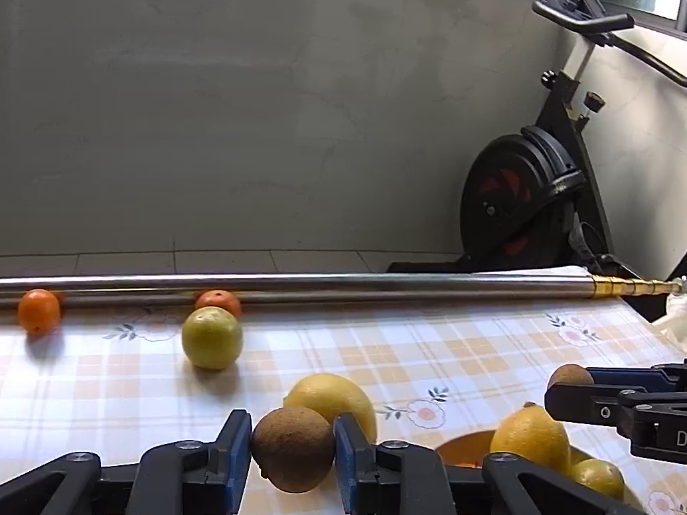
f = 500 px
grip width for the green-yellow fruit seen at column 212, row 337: 45 millimeters
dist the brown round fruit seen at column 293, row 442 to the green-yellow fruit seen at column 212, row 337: 232 millimeters
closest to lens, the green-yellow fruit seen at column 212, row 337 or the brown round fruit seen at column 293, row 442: The brown round fruit
